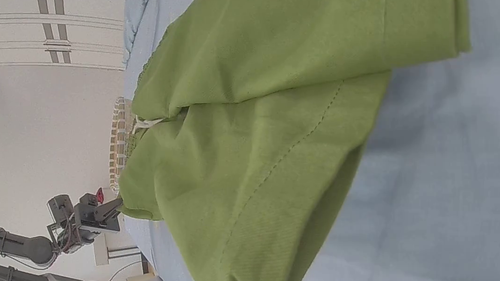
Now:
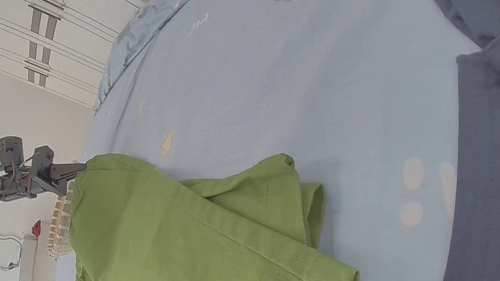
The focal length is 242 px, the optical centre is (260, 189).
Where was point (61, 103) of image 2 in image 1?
[92, 75]
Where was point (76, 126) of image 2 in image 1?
[112, 92]
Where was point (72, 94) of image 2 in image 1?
[100, 61]
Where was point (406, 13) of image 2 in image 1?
out of view
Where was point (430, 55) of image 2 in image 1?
out of view
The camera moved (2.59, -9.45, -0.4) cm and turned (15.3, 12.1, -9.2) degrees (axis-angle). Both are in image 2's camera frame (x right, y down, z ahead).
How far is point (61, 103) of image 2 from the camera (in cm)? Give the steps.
Match in image 1: (92, 75)
Lens distortion: too large to triangulate
Depth by eye ≈ 229.0 cm
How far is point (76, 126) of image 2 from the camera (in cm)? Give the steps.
Match in image 1: (112, 92)
Lens distortion: too large to triangulate
Depth by eye ≈ 253.5 cm
